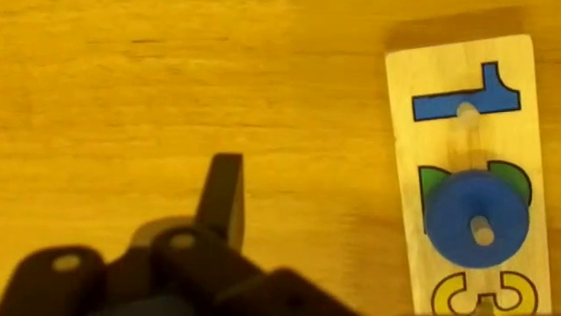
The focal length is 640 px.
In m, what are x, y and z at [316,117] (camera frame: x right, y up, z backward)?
(0.015, 0.016, -0.256)

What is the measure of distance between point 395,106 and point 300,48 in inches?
1.73

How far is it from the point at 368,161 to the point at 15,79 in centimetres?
15.0

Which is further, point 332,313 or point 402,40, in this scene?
point 402,40

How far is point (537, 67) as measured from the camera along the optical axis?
23.9 cm

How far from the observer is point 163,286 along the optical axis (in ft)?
0.367

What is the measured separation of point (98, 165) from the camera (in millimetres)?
275

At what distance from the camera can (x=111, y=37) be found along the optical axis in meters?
0.258

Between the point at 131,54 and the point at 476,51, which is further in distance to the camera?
the point at 131,54

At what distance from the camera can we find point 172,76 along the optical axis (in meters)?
0.259

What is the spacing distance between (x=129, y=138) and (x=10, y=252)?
3.13 inches

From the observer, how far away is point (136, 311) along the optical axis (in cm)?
11.4

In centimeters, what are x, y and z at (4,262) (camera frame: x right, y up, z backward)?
(-12.3, -4.6, -29.5)

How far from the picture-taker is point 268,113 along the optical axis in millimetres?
259

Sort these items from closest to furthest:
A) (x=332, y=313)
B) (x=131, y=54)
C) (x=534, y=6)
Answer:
(x=332, y=313)
(x=534, y=6)
(x=131, y=54)

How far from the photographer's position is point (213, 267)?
0.108 m

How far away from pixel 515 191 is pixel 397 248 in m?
0.054

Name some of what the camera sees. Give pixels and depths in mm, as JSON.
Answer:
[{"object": "pale narrow wooden board", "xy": [441, 146], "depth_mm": 250}]
